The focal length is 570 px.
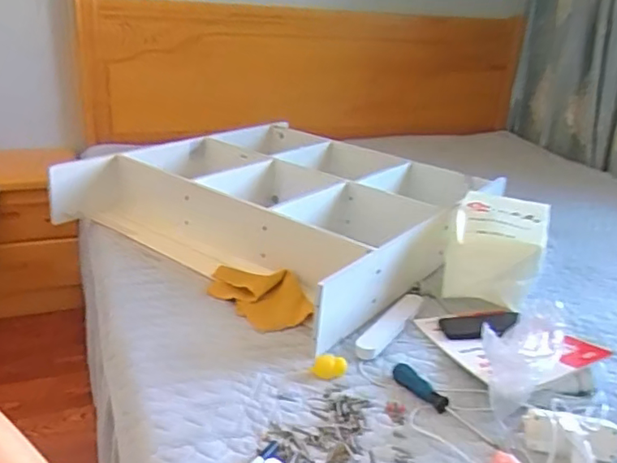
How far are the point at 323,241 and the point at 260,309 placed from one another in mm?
181

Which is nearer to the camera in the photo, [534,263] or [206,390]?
[206,390]

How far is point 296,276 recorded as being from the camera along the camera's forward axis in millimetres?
1179

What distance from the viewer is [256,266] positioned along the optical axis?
1235 mm

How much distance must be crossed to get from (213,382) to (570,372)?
55.7 cm

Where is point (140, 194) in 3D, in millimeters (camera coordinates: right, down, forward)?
(-399, -88, 1354)

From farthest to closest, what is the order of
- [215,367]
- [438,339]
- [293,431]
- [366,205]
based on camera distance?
[366,205] → [438,339] → [215,367] → [293,431]

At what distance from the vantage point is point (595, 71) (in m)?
2.216

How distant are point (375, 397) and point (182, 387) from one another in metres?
0.297

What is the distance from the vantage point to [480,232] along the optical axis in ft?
3.756

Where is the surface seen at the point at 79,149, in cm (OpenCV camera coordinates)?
(-77.4, -27.5, 192.2)

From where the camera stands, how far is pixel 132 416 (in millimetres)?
825

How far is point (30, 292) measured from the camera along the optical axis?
168.9cm

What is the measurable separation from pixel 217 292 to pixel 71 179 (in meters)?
0.533

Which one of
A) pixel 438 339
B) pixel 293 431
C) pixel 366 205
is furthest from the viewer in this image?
pixel 366 205

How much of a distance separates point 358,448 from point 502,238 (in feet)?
1.788

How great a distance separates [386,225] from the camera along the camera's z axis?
1.420 meters

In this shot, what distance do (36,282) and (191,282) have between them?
754 mm

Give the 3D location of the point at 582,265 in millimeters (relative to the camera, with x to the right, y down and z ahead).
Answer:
(678, 83, 1409)

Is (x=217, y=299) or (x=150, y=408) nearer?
(x=150, y=408)

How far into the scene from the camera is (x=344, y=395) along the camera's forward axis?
2.893ft

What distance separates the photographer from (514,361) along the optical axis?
2.666 ft

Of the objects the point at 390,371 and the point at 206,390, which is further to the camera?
the point at 390,371
